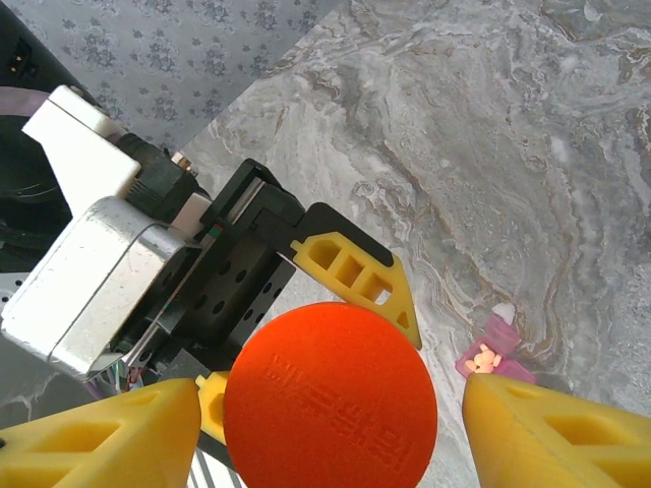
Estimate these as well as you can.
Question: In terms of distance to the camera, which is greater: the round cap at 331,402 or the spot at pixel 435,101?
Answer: spot at pixel 435,101

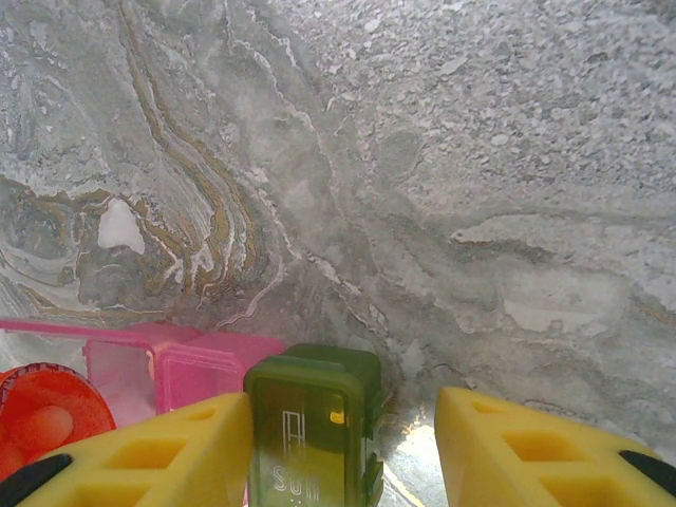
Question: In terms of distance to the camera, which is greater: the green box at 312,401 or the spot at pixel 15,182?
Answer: spot at pixel 15,182

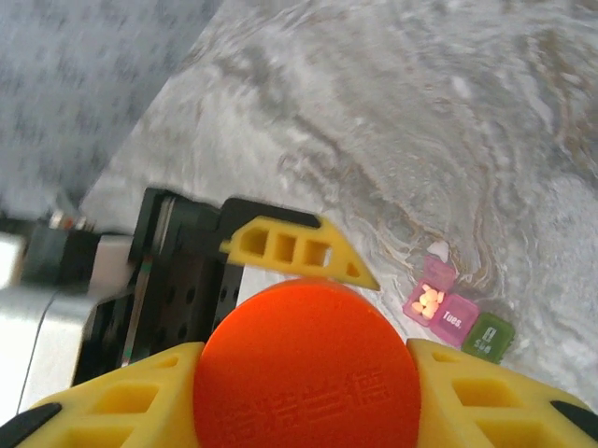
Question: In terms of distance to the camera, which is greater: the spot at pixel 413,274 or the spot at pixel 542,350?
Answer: spot at pixel 413,274

